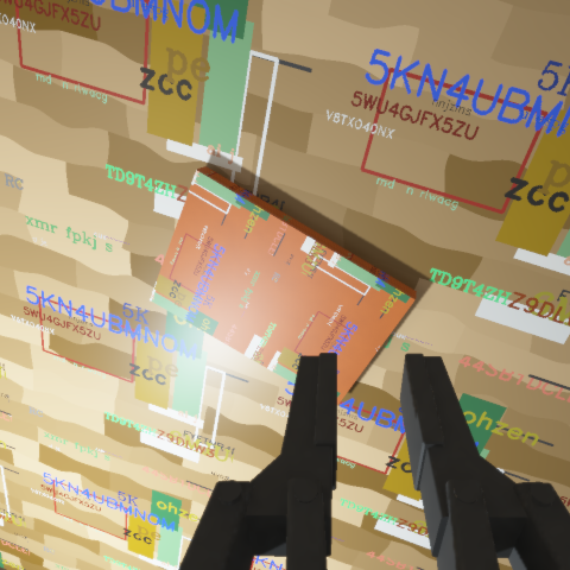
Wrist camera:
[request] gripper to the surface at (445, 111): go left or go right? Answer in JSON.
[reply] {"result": "right"}
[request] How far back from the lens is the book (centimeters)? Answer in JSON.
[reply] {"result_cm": 37.7}
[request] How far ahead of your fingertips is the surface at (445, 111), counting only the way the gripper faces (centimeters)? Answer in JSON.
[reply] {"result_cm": 23.7}
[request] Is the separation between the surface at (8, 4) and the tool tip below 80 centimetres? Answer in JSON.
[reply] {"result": true}
